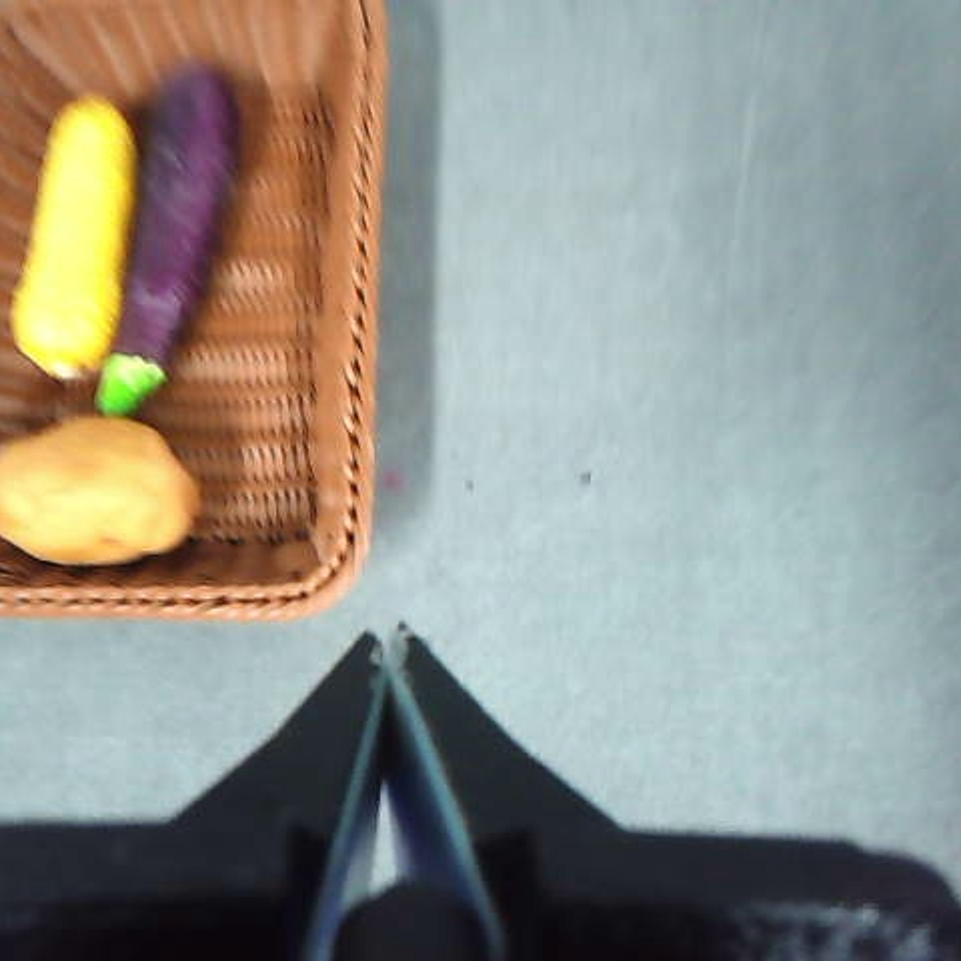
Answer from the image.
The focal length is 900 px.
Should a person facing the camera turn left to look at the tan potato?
No
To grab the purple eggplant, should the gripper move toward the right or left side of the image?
Left
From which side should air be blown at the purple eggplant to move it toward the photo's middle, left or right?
Left
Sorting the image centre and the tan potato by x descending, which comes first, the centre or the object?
The centre
